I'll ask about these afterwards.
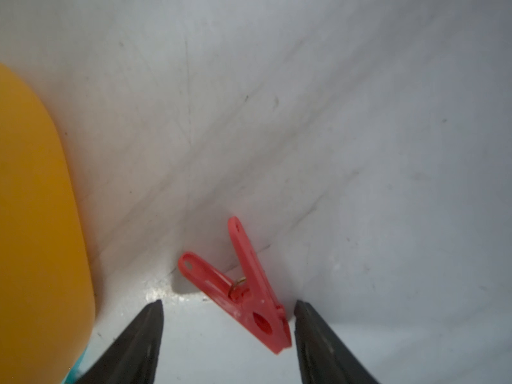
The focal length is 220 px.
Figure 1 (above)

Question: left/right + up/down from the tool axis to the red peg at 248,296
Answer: 0.7 cm to the right, then 1.1 cm up

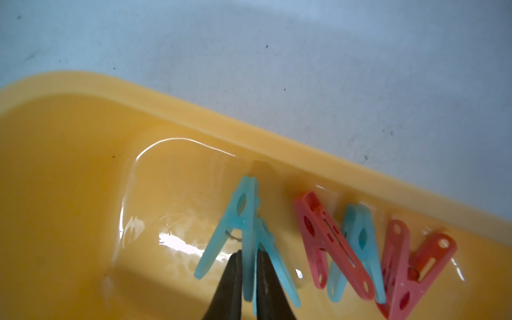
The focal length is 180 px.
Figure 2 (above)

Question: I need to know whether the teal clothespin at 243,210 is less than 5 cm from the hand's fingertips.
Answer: Yes

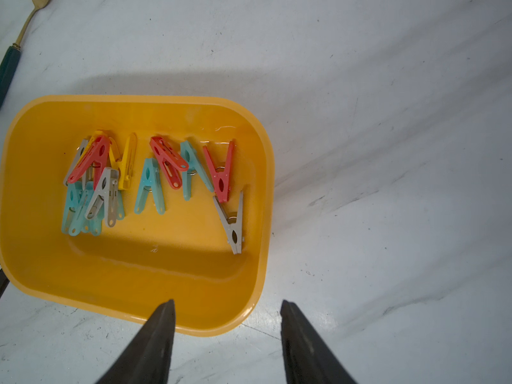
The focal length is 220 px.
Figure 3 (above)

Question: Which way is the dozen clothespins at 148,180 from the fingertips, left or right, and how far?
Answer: 8.6 cm to the left

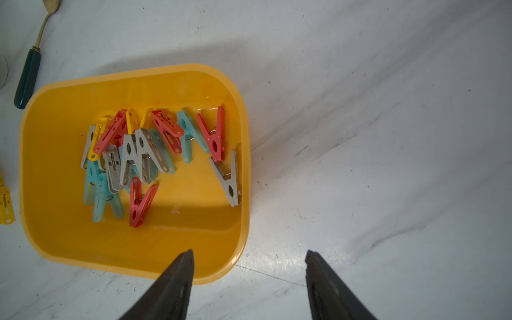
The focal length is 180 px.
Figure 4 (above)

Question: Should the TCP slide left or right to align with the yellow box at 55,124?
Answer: Left

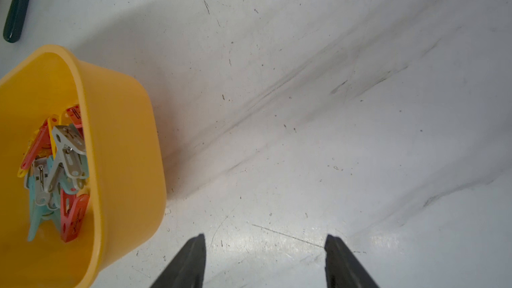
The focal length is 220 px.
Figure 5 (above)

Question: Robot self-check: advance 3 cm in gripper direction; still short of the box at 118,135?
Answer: Yes

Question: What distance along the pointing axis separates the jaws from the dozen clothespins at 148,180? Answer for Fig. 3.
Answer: 14.2 cm

